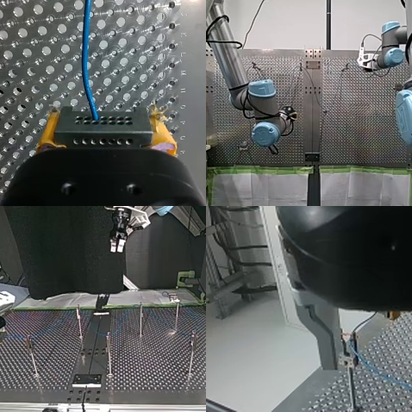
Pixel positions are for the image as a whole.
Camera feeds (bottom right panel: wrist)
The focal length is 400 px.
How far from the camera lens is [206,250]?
7.688ft

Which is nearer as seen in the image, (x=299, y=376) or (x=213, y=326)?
(x=299, y=376)

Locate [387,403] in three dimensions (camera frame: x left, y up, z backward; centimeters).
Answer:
(-14.0, -17.0, -70.0)

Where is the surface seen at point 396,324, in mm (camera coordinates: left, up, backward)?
(-206, -36, -926)

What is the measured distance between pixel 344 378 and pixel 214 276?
5.865ft

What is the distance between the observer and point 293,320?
230.8 centimetres

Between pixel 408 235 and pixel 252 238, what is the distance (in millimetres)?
2451

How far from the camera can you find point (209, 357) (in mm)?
2211

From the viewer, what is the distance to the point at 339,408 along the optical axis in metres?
0.709

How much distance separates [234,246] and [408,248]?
246.8cm

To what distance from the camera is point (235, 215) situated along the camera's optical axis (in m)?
2.416

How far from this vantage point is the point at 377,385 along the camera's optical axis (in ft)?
2.460

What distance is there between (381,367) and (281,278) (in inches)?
57.48

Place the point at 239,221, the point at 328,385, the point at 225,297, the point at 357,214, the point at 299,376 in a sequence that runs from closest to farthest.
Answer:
the point at 357,214 < the point at 328,385 < the point at 299,376 < the point at 239,221 < the point at 225,297

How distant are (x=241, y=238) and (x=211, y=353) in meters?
0.711

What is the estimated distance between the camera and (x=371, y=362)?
813mm

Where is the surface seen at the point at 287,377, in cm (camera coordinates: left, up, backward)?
(10.1, -33.1, -196.2)

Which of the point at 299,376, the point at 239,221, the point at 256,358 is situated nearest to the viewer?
the point at 299,376

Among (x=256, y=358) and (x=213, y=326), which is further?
(x=213, y=326)

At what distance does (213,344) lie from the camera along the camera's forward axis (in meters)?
2.315

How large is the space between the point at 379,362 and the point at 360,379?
6.6cm

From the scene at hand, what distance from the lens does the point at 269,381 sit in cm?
196.0

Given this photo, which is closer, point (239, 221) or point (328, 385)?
point (328, 385)
